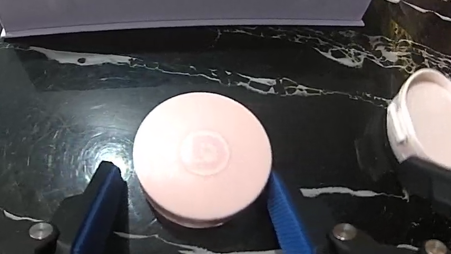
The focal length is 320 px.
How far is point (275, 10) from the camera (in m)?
0.176
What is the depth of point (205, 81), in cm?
15.8
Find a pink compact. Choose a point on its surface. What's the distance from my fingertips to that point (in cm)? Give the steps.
Where the fingertips would meet: pixel (193, 165), depth ≈ 13.1 cm
Pink compact: pixel (201, 157), depth ≈ 10.9 cm
Ahead = object depth - fingertip depth = 10.9 - 13.1 = -2.2 cm
Right of the fingertips ≈ 0.3 cm
Down from the fingertips ≈ -0.9 cm
Straight-line distance = √(ahead² + right² + down²) = √((-2.2)² + 0.3² + (-0.9)²) = 2.4 cm
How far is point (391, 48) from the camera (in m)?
0.183
